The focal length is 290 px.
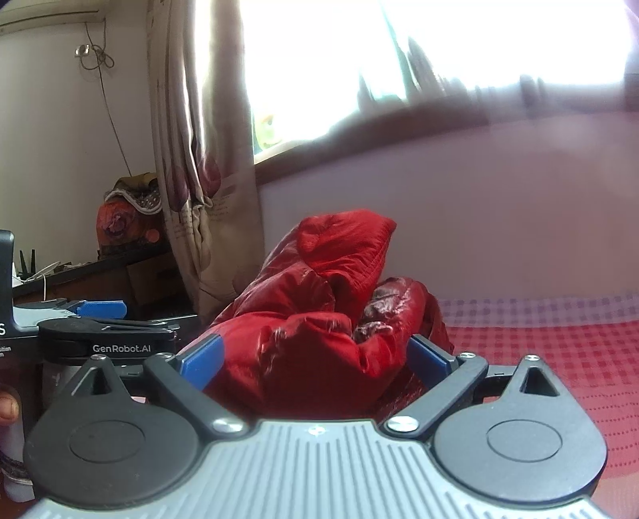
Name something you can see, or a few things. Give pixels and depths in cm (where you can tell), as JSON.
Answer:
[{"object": "jacket", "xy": [319, 303]}, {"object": "red checked sheet", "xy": [559, 351], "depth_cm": 27.9}]

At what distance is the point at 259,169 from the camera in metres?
0.834

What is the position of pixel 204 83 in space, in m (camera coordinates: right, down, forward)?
(-0.338, -0.545, 0.765)

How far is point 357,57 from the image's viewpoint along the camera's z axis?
0.658 m

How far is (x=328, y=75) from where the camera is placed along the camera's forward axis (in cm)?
72.5

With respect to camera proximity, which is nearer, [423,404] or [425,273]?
[423,404]

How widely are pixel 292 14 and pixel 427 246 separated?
85.0 centimetres

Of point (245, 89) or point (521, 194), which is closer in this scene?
point (521, 194)

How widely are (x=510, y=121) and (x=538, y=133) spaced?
5.4 cm

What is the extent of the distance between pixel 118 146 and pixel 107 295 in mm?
963

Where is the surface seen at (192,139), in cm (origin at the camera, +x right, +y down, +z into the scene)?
(-36.3, -36.0, 79.0)

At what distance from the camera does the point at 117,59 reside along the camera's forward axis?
3.943 ft

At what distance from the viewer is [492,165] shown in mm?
441

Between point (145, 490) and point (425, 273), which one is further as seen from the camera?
point (425, 273)

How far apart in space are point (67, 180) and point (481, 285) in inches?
71.27

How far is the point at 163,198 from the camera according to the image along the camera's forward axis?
906 mm

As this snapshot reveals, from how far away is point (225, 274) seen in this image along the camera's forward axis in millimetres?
835

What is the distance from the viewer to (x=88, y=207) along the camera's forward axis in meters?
1.246
